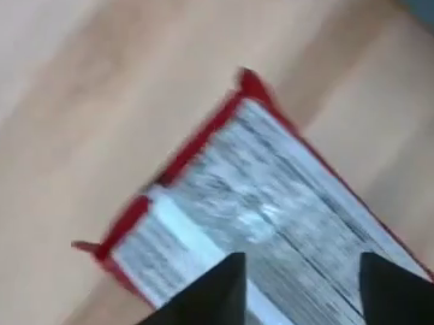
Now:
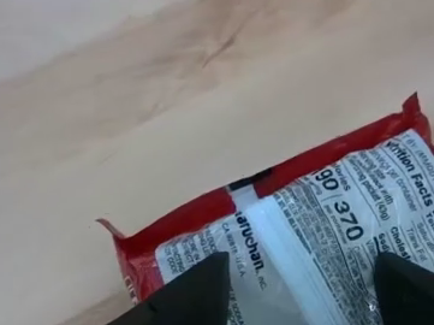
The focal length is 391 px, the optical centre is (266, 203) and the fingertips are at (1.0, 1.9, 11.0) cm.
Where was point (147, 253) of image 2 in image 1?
[108, 257]
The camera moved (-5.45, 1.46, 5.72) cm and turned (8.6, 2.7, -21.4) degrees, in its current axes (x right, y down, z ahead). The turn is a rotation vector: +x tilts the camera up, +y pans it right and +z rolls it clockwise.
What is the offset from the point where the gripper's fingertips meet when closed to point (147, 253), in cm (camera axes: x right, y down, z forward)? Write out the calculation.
Same point in image 1: (108, 257)
Lens distortion: small
Without the rotation = (108, 257) rotated by (-8.6, -2.7, 21.4) degrees = (63, 250)
Disparity in x = 63 - 147 = -84 px
Pixels from centre = 63 - 266 = -203 px
Depth = (focal length × move right - pixels from centre × move ahead) / disparity = (391 × (-5.45) - (-203) × 5.72) / (-84) = (-2130.95 - (-1161.16)) / (-84) = -969.79 / (-84) = 11.5 cm
Right of the camera = (x - centre x) × depth / focal length = (147 - 266) × 11.5 / 391 = -3.5 cm
Down from the camera = (y - centre y) × depth / focal length = (253 - 203) × 11.5 / 391 = 1.5 cm
From the fingertips = (right, down, depth) - fingertips = (-3.5, 1.5, 11.5) - (1.0, 1.9, 11.0) = (-4.5, -0.4, 0.5) cm
Would the fingertips close on that exact spot? maybe
